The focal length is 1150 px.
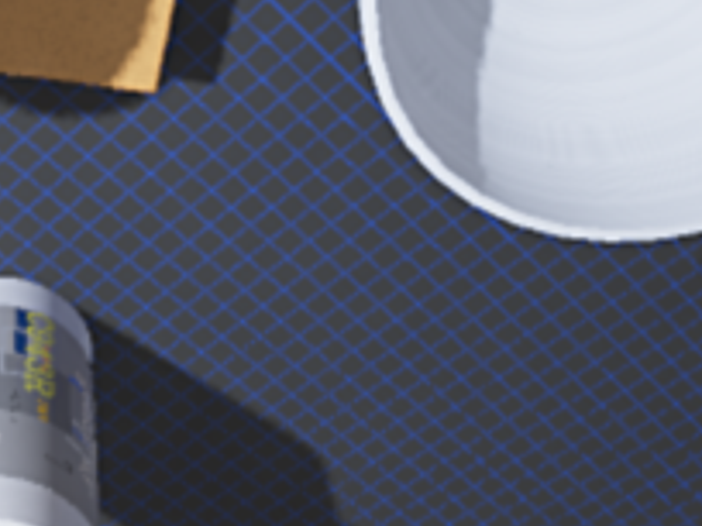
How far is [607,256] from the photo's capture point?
0.42 metres

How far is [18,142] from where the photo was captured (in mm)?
349

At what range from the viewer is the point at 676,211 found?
34.4 cm

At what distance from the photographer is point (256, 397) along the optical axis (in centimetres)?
43.0

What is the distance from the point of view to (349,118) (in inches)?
14.59

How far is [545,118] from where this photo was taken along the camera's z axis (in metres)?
0.36
